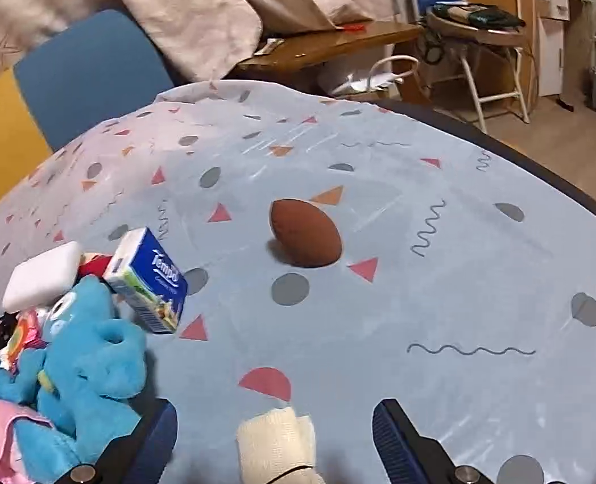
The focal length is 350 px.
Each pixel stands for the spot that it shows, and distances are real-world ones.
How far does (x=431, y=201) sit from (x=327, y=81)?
0.75m

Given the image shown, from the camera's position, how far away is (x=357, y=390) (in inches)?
7.74

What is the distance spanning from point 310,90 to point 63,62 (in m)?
0.70

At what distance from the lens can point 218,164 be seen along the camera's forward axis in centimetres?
40.2

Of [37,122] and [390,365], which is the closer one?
[390,365]

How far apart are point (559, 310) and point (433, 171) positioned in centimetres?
19.3

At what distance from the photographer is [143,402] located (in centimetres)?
22.1

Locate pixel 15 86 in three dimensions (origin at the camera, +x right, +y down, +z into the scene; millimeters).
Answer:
(-742, -480, 654)

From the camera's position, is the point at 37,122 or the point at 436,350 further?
the point at 37,122

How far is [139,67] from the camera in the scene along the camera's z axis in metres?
0.80

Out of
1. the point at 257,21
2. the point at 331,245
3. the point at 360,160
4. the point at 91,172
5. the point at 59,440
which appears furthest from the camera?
the point at 257,21

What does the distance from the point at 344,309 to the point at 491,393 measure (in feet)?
0.39

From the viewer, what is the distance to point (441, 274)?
0.813ft

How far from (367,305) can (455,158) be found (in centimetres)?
22.0

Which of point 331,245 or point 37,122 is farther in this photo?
point 37,122

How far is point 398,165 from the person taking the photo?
363 millimetres

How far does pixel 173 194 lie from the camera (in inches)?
16.00

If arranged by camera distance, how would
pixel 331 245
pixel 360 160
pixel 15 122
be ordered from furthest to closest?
pixel 15 122
pixel 360 160
pixel 331 245

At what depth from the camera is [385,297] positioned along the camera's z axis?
245 millimetres

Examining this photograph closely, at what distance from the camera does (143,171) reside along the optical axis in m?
0.45

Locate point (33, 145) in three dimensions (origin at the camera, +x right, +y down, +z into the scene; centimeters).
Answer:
(-69.7, -30.3, 72.7)

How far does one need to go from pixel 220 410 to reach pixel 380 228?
0.20m

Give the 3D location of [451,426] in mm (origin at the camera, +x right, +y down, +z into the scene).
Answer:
(90, 100, 164)
